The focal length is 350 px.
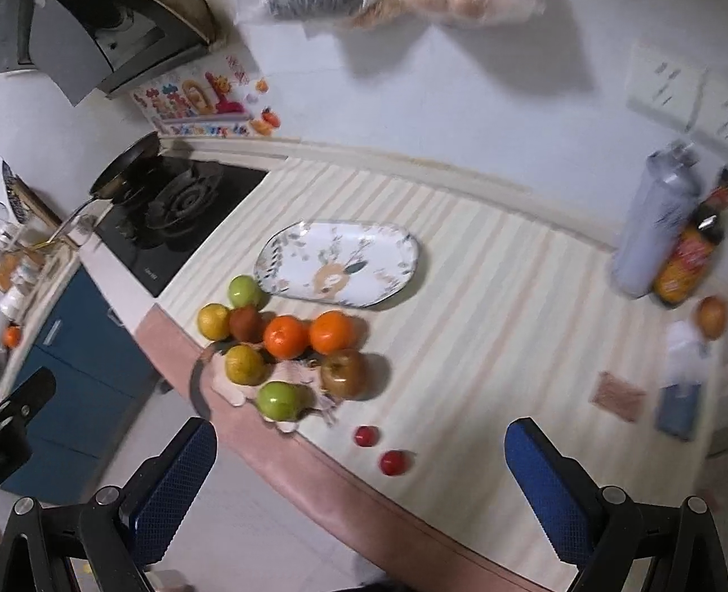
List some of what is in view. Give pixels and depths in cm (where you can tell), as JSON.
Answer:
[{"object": "black gas hob", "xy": [177, 208], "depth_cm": 81.9}, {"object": "onion", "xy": [713, 316]}, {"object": "sauce bottle", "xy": [691, 253]}, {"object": "grey canister", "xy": [655, 225]}, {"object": "patterned oval plate", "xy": [339, 263], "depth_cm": 57.3}, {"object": "pan", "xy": [129, 160]}]

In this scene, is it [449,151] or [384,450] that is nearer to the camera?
[384,450]

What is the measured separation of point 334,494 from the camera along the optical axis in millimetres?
387

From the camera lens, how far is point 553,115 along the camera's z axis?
0.363 m

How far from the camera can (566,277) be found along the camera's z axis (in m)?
0.456

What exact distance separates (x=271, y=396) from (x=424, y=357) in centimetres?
21.1

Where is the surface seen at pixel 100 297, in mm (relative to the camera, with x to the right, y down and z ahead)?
(-1048, -17, 1100)

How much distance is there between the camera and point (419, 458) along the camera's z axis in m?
0.386

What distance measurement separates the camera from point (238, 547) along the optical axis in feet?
3.363

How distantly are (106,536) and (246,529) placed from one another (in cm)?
137.4

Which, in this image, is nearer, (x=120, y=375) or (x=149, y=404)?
(x=120, y=375)

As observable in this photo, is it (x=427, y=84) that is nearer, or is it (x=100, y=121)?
(x=427, y=84)

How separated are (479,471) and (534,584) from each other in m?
0.168

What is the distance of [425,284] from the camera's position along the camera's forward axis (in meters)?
0.515

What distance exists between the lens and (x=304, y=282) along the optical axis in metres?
0.572

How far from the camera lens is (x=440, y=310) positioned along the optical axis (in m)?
0.486

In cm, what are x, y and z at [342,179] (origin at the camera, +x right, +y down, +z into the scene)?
(-4.4, -24.4, 70.3)

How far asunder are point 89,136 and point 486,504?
1.577 m
